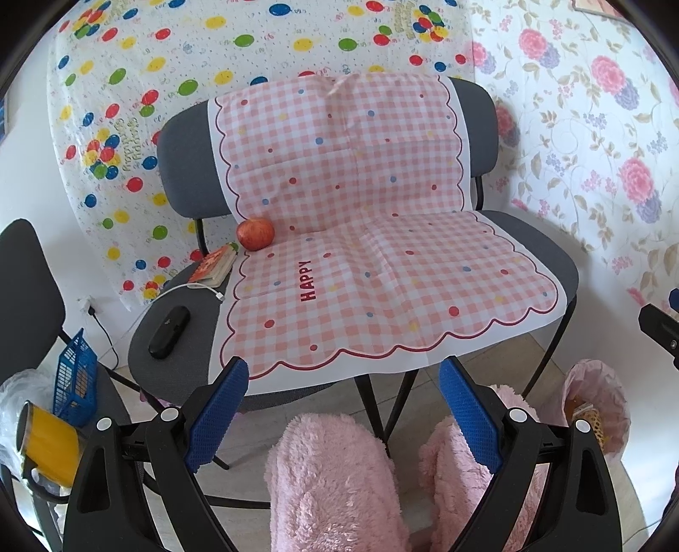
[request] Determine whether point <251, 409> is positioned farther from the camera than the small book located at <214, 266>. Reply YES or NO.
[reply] NO.
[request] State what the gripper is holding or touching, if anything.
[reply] Nothing; it's empty
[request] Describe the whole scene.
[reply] Two dark grey chairs stand side by side, draped with a pink and white checked cloth that has a red scalloped border. A red apple, a small book, a white cable and a black object rest on or beside the cloth, in front of walls covered with colourful balloon and floral patterns. Black gripper fingers with blue pads and fuzzy pink material appear in the foreground, with another chair holding a blue basket and a yellow mug on the left and a pink-lined bin on the right.
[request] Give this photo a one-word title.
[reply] Gingham
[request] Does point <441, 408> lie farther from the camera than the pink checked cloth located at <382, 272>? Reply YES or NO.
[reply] YES.
